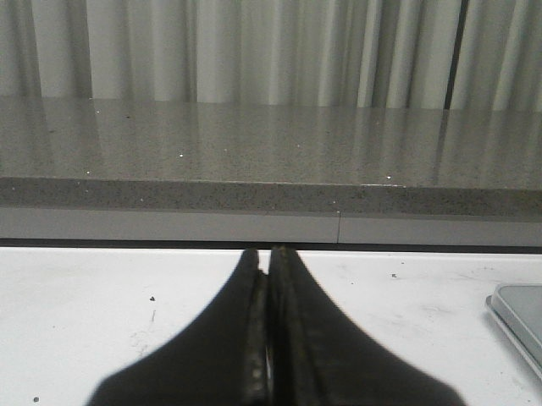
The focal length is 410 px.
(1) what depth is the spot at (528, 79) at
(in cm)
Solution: 111.9 cm
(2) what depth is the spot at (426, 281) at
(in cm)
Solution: 49.5 cm
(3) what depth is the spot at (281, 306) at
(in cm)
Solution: 9.3 cm
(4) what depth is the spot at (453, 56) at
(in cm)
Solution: 110.2 cm
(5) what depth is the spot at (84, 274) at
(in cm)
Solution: 48.6 cm
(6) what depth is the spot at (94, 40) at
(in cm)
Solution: 102.1 cm
